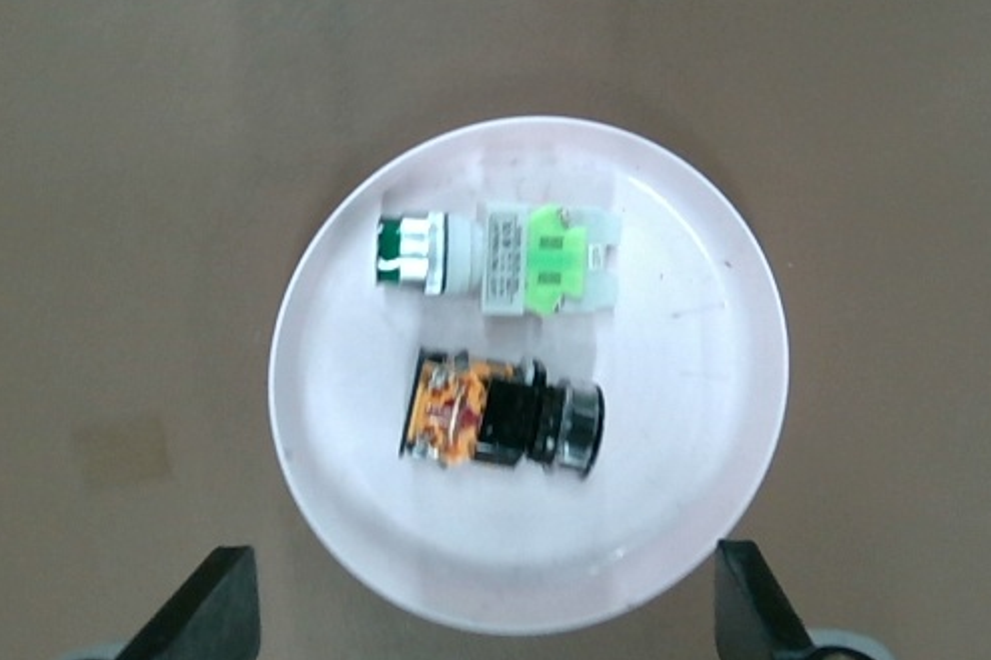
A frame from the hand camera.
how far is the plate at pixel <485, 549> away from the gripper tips 5.2 inches
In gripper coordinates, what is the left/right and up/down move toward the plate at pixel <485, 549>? left: 0.4 inches and down: 2.1 inches
